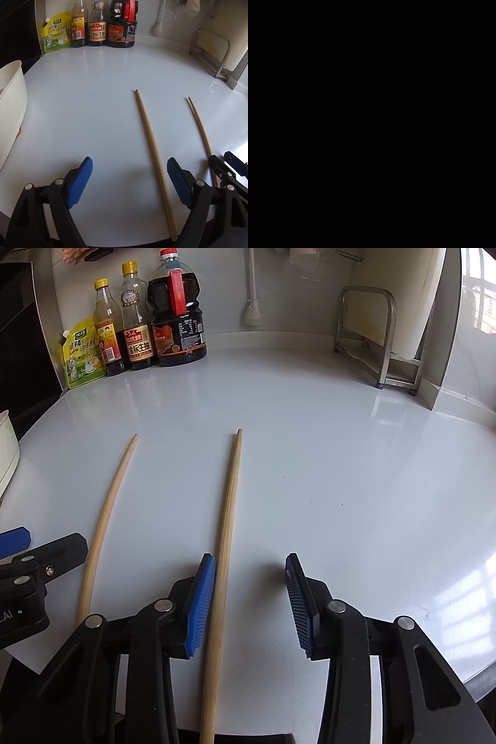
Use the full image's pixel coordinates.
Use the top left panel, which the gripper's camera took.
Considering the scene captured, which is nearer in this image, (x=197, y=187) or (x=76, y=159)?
(x=197, y=187)

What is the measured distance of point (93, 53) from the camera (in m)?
0.314

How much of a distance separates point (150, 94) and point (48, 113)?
18.5 centimetres

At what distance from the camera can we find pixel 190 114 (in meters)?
0.188

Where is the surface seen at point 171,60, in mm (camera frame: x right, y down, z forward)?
(156, -216, 327)

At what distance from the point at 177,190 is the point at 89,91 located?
20.0cm

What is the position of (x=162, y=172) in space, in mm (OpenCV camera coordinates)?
(46, 58, 125)

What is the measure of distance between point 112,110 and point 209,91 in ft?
0.870

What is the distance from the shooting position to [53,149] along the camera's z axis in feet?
0.445

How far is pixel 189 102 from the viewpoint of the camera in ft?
0.683

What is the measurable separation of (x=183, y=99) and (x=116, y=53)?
9.73 inches

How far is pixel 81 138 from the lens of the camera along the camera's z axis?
14.9 centimetres

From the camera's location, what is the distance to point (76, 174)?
0.084m

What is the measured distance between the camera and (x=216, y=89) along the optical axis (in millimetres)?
261

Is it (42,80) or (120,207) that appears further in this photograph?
(42,80)

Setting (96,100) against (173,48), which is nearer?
(96,100)

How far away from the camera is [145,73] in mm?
251
